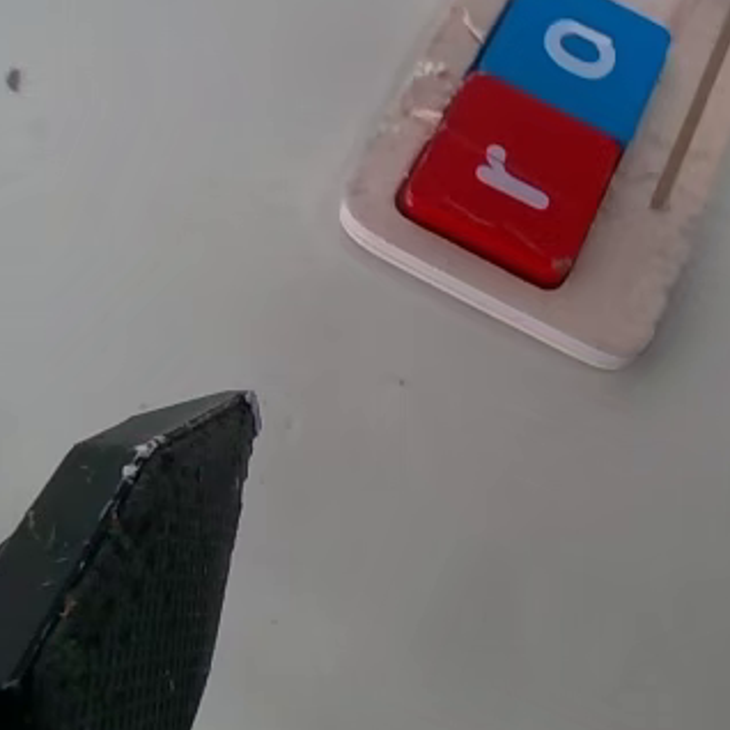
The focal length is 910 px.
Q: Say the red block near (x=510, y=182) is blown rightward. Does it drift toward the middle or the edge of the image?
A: the edge
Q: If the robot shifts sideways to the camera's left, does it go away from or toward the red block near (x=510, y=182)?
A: away from
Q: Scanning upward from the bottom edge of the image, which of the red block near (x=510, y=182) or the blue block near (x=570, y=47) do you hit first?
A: the red block
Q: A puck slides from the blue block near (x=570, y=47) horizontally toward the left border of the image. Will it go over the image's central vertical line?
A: yes
